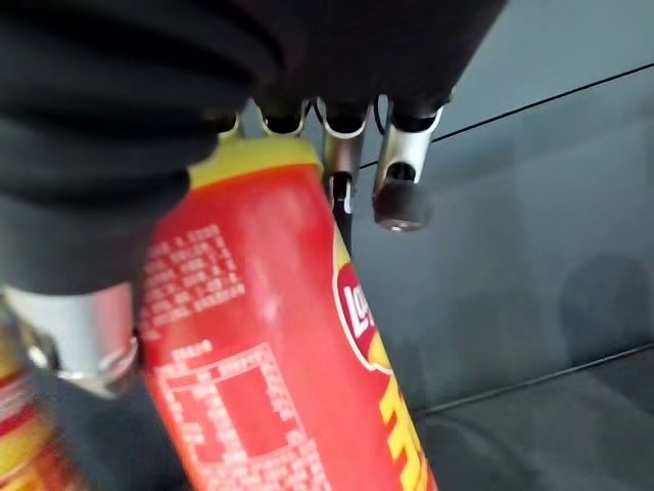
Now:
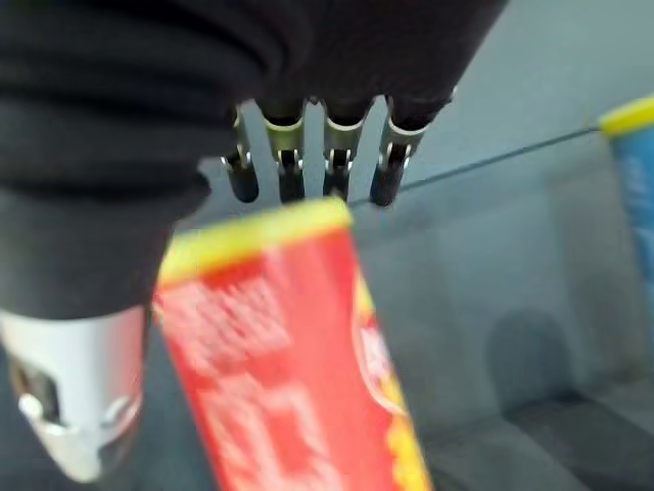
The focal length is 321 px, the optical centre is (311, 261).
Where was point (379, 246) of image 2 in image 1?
[448, 187]
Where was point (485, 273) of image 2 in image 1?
[566, 214]
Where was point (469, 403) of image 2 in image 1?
[538, 351]
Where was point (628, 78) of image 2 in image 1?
out of view
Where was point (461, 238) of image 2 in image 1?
[541, 176]
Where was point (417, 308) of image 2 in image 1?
[487, 254]
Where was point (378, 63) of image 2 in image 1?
on the gripper
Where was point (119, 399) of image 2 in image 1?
moved
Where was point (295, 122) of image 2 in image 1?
on the gripper
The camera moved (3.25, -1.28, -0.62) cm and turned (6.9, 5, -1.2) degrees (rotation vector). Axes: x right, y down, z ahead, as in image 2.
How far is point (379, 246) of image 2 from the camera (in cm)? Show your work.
Same point in image 1: (448, 187)
Lens distortion: small
Corrected for the turn = (448, 187) rotated by (-6.9, -5, 1.2) degrees = (415, 231)
Parallax in x = 415 - 379 = 36 px
Pixels from centre = 415 - 311 = 104 px
Depth = (focal length * move right - pixels from centre * move ahead) / parallax = (321 * 3.25 - 104 * (-0.62)) / 36 = (1043.25 - (-64.48)) / 36 = 1107.73 / 36 = 30.8 cm
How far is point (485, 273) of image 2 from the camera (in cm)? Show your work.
Same point in image 1: (566, 214)
Lens distortion: small
Corrected for the turn = (566, 214) rotated by (-6.9, -5, 1.2) degrees = (522, 259)
Parallax in x = 522 - 485 = 37 px
Pixels from centre = 522 - 311 = 211 px
Depth = (focal length * move right - pixels from centre * move ahead) / parallax = (321 * 3.25 - 211 * (-0.62)) / 37 = (1043.25 - (-130.82)) / 37 = 1174.07 / 37 = 31.7 cm
